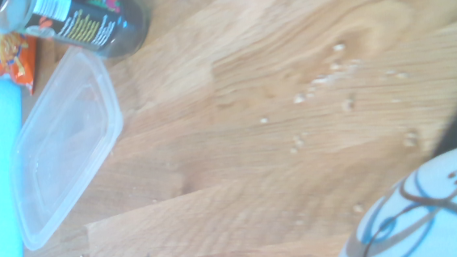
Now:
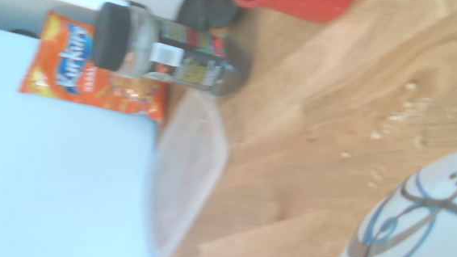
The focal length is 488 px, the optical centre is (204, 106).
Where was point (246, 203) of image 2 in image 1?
[145, 175]
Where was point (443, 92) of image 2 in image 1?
[375, 53]
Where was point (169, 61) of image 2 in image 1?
[53, 14]
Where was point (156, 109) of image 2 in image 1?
[24, 73]
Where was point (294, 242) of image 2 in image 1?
[204, 216]
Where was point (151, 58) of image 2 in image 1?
[31, 9]
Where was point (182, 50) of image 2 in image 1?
[69, 1]
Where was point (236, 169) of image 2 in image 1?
[132, 139]
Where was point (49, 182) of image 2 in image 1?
out of view
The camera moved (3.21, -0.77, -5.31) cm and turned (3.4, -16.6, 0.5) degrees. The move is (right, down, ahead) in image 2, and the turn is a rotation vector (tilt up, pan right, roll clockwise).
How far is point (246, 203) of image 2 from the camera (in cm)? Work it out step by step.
Match in image 1: (145, 175)
Lens distortion: small
With the camera's turn undone = (145, 175) rotated by (-3.4, 16.6, -0.5) degrees = (288, 206)
Disparity in x = 288 - 246 = 42 px
Pixels from centre = 288 - 204 = 84 px
Depth = (focal length × move right - pixels from centre × move ahead) / disparity = (488 × 3.21 - 84 × (-5.31)) / 42 = (1566.48 - (-446.04)) / 42 = 2012.52 / 42 = 47.9 cm
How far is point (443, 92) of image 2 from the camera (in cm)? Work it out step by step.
Match in image 1: (375, 53)
Lens distortion: small
With the camera's turn undone = (375, 53) rotated by (-3.4, 16.6, -0.5) degrees = (555, 74)
Disparity in x = 555 - 443 = 112 px
Pixels from centre = 555 - 204 = 351 px
Depth = (focal length × move right - pixels from centre × move ahead) / disparity = (488 × 3.21 - 351 × (-5.31)) / 112 = (1566.48 - (-1863.81)) / 112 = 3430.29 / 112 = 30.6 cm
